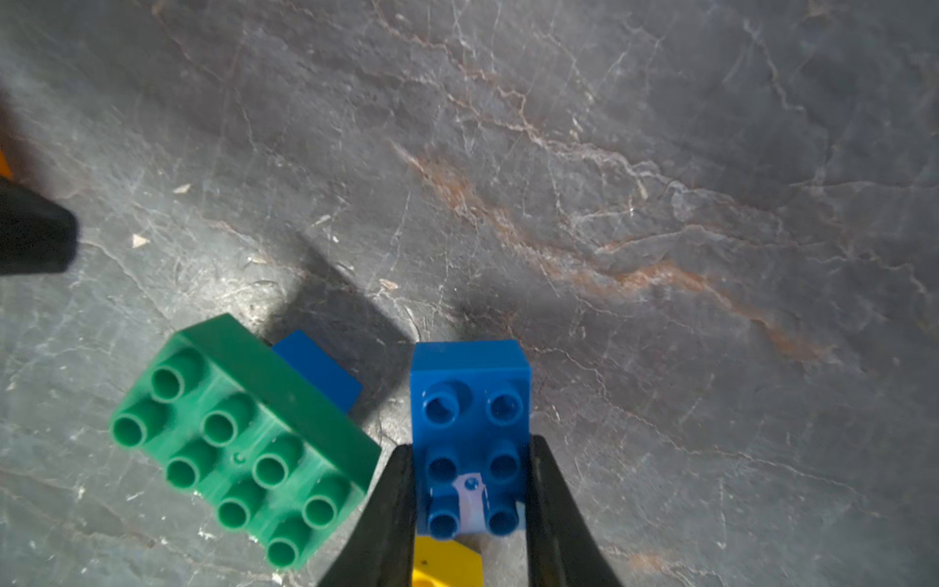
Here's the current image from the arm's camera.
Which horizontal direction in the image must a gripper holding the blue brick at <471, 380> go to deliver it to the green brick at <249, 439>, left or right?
left
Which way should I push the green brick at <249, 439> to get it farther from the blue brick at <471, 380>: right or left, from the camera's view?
left
